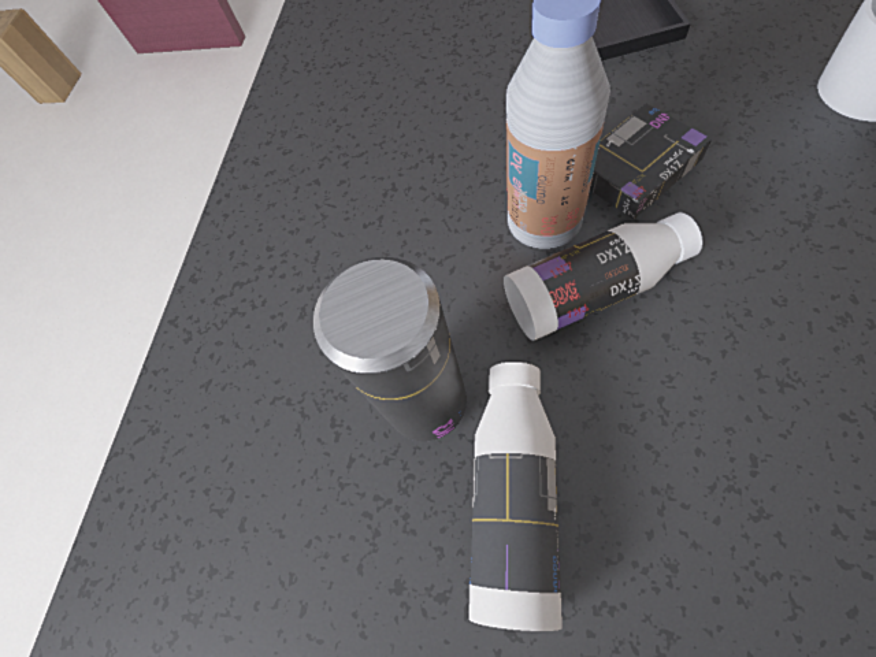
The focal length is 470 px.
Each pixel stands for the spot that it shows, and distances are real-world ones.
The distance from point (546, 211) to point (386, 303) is 16.5 centimeters.
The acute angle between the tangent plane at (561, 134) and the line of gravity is 0 degrees.
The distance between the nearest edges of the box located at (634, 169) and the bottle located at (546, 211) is 1.4 centimeters.
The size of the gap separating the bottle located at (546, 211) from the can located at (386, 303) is 11.2 centimeters.
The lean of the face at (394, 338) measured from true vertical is 90 degrees.
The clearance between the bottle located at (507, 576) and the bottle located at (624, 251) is 2.3 centimeters.
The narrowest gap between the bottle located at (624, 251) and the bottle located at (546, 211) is 2.0 centimeters.
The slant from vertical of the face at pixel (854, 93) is 4 degrees.
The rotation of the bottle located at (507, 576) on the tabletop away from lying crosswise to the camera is 86 degrees.
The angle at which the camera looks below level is 63 degrees.
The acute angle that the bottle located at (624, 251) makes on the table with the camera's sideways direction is 23 degrees.
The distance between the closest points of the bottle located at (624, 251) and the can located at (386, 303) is 5.2 centimeters.
